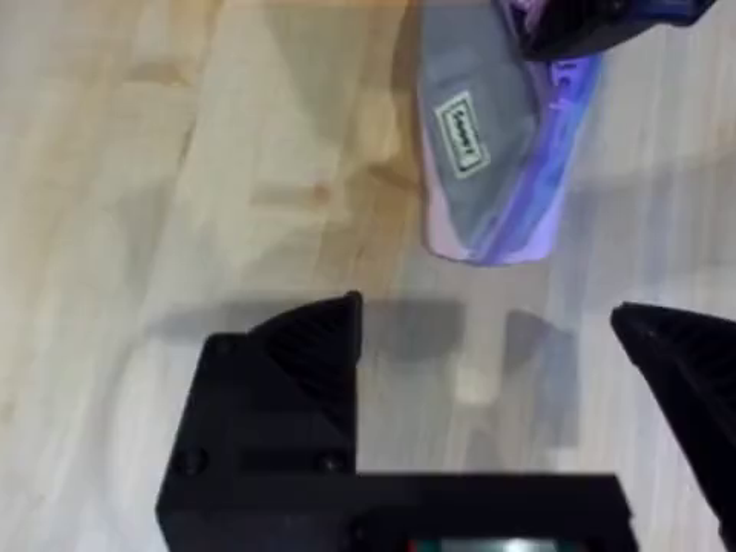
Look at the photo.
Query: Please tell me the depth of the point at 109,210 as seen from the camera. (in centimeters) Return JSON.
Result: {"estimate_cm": 32.0}
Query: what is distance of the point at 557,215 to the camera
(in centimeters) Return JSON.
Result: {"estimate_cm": 29.0}
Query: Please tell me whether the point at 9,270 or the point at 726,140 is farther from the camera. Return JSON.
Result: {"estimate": "point at 726,140"}
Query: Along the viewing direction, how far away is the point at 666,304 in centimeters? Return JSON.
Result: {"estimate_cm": 33.6}
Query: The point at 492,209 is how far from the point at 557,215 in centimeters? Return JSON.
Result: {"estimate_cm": 3.5}
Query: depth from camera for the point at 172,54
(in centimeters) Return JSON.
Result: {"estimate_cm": 34.1}
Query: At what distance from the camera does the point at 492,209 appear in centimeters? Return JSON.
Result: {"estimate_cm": 28.3}
